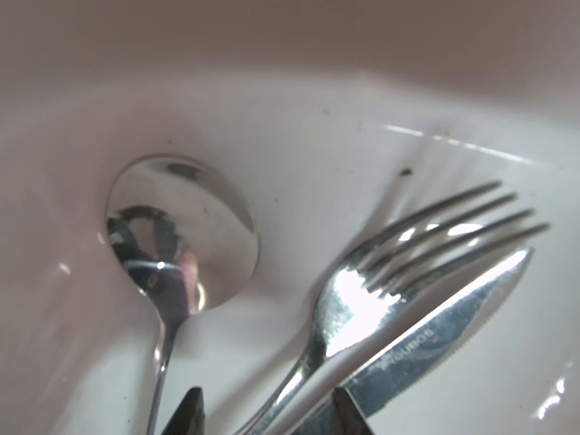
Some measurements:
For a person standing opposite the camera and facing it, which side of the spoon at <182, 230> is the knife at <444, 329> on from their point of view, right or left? left
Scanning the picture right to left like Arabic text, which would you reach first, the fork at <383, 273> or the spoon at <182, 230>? the fork
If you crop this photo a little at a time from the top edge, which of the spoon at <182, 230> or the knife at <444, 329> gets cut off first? the spoon
